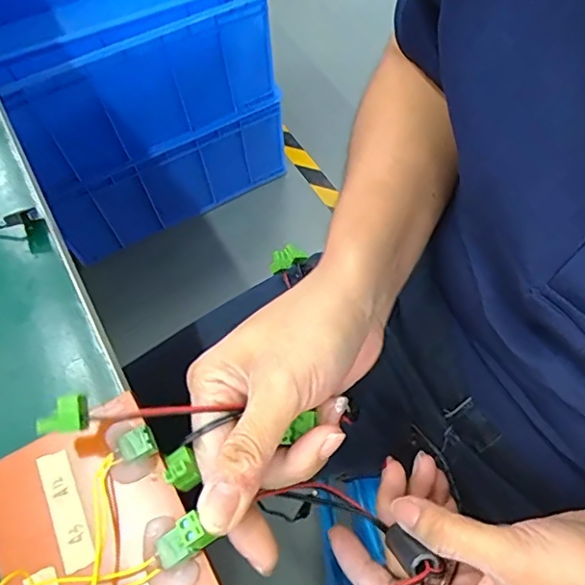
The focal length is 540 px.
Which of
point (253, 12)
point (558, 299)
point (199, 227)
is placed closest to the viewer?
point (558, 299)

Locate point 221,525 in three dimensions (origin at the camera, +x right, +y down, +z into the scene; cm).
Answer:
(-2.7, 9.0, 21.6)

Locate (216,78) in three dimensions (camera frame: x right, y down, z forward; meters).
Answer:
(-0.135, -0.385, 0.982)

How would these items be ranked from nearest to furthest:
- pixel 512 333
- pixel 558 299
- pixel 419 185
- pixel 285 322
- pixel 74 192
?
pixel 558 299 → pixel 285 322 → pixel 512 333 → pixel 419 185 → pixel 74 192

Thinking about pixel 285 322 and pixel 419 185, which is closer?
pixel 285 322

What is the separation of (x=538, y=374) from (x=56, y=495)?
24.1 centimetres

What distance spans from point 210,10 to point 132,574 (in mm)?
885

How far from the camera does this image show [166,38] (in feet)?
2.871

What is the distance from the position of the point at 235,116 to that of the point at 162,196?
0.226 m

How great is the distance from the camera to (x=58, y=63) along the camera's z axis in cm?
85.2

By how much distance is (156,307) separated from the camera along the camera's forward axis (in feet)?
3.997

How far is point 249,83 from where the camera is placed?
1026 millimetres

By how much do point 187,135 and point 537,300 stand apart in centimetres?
92.6

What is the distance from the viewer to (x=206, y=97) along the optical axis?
1.008 m

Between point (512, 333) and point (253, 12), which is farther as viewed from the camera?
point (253, 12)

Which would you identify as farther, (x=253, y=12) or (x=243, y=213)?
(x=243, y=213)

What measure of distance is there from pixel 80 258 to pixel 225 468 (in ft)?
3.319

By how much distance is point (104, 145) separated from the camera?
0.983 metres

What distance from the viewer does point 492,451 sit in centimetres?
34.7

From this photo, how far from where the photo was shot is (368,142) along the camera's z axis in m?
0.353

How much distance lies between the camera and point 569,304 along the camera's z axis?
22.4cm

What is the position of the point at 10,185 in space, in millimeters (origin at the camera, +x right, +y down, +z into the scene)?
(-171, -66, 344)

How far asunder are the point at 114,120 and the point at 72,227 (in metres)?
0.235
